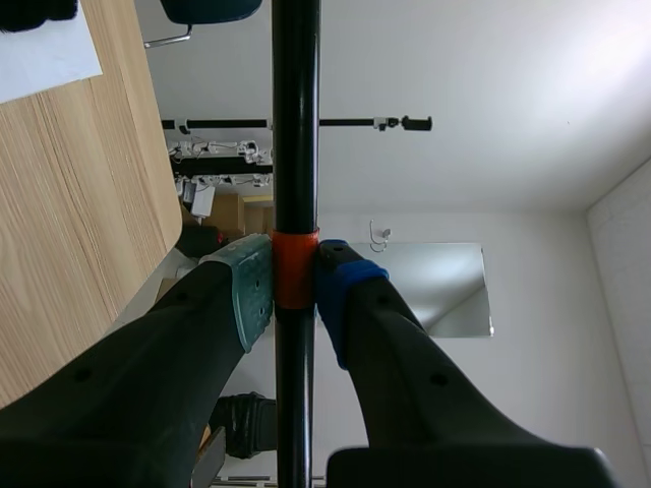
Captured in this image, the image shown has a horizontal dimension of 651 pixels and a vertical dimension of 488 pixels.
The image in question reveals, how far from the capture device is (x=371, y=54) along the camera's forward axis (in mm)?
1484

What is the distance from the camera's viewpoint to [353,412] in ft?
7.560

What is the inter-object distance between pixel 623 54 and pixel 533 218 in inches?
49.64

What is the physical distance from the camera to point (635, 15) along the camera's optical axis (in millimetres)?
1277

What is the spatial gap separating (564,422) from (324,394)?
4.332 feet

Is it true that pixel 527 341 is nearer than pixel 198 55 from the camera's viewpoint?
No

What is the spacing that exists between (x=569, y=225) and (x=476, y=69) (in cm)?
145.2

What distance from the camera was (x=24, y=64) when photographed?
0.233 m

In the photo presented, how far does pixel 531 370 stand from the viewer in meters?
2.236

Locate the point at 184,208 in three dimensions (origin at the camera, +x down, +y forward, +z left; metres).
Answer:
(-0.175, 2.133, 0.791)

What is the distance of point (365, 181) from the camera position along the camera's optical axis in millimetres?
2331

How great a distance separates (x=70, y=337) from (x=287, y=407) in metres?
0.355

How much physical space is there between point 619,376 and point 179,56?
2.678m

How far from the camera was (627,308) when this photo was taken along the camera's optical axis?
2120mm

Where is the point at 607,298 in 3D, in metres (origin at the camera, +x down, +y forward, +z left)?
(0.329, 2.273, -1.593)

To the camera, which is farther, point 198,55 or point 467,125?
point 467,125

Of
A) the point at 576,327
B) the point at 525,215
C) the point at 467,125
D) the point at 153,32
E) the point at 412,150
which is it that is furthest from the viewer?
the point at 525,215

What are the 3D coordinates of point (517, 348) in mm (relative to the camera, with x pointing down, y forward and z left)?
(617, 2286, -1070)

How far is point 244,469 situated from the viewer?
2.166 meters

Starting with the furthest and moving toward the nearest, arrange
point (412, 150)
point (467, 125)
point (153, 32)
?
point (412, 150) > point (467, 125) > point (153, 32)

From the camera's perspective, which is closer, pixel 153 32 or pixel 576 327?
pixel 153 32

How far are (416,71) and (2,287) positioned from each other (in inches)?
60.53

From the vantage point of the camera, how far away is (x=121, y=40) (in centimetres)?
47.4
